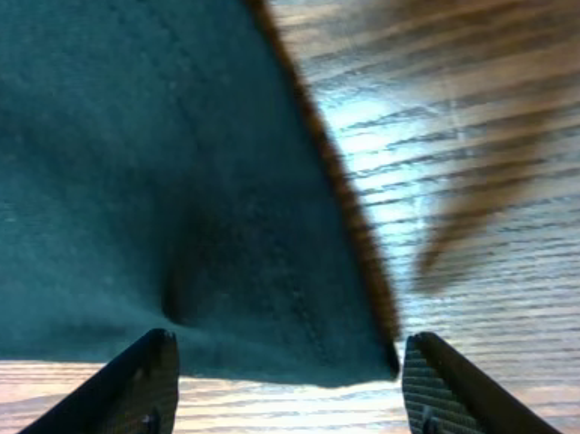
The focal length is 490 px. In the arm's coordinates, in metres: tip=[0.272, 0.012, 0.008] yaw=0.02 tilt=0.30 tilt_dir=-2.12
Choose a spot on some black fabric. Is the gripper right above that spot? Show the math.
Black fabric: pixel (74, 195)
Going straight down, the gripper lands at: (300, 293)
Error right in the picture ≈ -0.048 m
Error up in the picture ≈ 0.021 m
Picture right, in the arm's axes = (cos(yaw), sin(yaw)) = (cos(0.02), sin(0.02)) = (1.000, 0.020)
Picture up, in the arm's axes = (-sin(yaw), cos(yaw)) = (-0.020, 1.000)
Move = error right × picture right + error up × picture up = -0.048 × (1.000, 0.020) + 0.021 × (-0.020, 1.000) = (-0.048, 0.020) m
Goal = tip + move = (0.272, 0.012) + (-0.048, 0.020) = (0.224, 0.032) m
Distance to move = √((-0.048)² + 0.020²) = 0.052 m
Lined up (within 0.02 m)? 0.052 ≥ 0.02, so no
